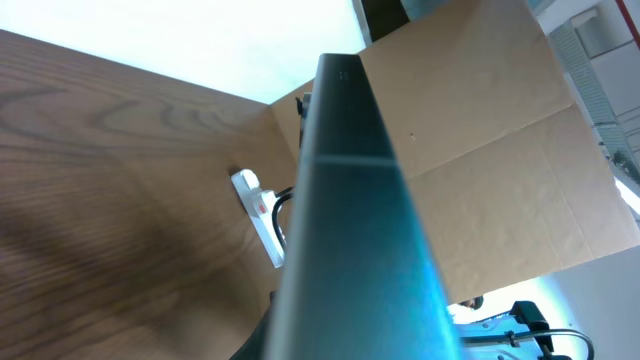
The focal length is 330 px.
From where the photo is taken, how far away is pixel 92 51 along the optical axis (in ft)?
1.454

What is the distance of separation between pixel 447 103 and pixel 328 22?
0.415 m

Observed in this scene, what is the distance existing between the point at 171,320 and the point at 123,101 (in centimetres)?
31.0

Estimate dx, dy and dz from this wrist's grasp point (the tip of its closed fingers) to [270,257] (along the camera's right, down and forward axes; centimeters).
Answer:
(-10.2, 11.9, 54.9)

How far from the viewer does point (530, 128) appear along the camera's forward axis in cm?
85.4

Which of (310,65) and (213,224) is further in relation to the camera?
(310,65)

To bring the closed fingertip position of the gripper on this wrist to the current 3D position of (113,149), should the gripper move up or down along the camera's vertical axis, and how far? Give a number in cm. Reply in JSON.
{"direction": "up", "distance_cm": 7.3}

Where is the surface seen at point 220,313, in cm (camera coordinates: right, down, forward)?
(-14.3, 18.7, 45.3)

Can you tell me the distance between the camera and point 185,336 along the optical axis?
1.259 feet

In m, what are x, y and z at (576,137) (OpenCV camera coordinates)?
(0.650, -0.110, 0.823)

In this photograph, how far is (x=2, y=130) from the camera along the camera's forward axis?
0.301 m

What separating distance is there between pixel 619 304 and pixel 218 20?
131.60 inches

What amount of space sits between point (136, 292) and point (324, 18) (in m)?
0.603

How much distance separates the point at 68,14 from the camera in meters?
0.369

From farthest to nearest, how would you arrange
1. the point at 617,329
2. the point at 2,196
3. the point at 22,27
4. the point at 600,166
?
the point at 617,329 → the point at 600,166 → the point at 22,27 → the point at 2,196

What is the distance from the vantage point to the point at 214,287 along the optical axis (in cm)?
46.6

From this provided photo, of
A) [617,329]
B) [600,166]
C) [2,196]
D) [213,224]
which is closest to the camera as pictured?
[2,196]

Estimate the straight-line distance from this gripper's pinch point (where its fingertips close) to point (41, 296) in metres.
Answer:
0.302

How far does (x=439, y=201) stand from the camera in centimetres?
95.9

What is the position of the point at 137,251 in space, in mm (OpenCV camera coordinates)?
(-216, 83, 376)

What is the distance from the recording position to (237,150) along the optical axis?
0.723 metres

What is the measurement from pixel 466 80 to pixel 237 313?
813 mm

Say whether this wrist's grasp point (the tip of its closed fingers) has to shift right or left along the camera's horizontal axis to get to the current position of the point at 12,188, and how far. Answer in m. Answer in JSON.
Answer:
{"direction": "left", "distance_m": 0.276}

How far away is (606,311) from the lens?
2.493m

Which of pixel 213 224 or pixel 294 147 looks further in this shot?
pixel 294 147

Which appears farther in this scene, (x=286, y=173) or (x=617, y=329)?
(x=617, y=329)

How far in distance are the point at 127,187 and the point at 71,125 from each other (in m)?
0.091
